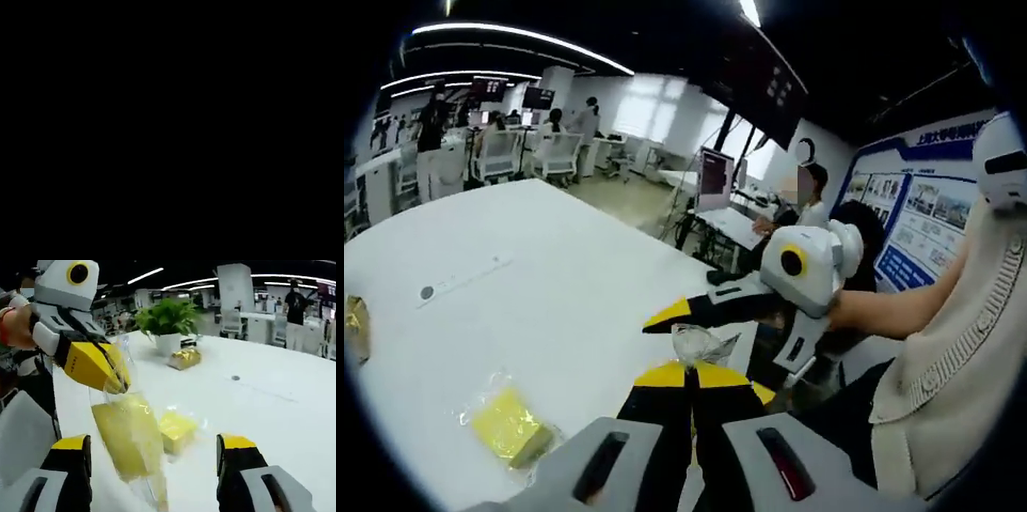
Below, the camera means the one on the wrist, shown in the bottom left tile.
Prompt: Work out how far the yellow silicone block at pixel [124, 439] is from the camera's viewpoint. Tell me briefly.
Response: About 10.1 cm.

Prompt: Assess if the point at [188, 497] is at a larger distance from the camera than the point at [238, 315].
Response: no

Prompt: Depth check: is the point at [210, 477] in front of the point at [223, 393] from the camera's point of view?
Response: yes

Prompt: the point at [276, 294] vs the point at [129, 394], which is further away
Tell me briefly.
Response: The point at [276, 294], it's more distant.

